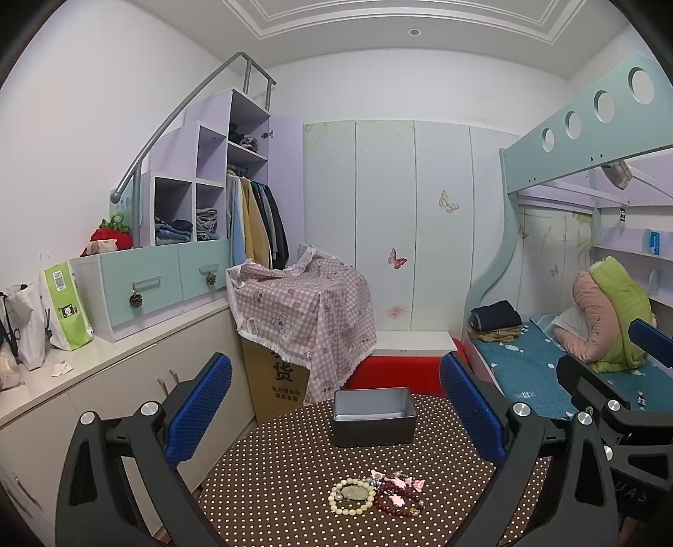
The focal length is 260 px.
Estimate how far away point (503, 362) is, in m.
1.117
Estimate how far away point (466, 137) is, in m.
1.448
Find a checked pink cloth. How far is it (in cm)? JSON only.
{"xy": [309, 312], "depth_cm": 103.9}
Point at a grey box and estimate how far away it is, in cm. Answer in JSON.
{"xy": [368, 424], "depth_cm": 38.2}
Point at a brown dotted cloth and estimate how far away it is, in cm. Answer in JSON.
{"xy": [265, 496], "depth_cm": 27.7}
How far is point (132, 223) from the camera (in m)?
0.734
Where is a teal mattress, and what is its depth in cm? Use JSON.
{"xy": [522, 365], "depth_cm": 104.9}
